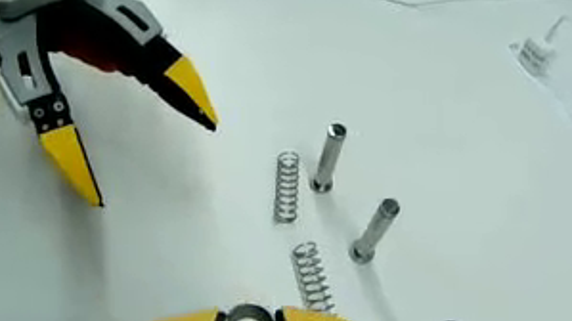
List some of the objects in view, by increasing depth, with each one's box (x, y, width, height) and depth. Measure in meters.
- metal spring: [291, 241, 44, 72], 0.233 m
- metal spring: [274, 151, 26, 73], 0.290 m
- white power adapter: [517, 17, 49, 61], 0.383 m

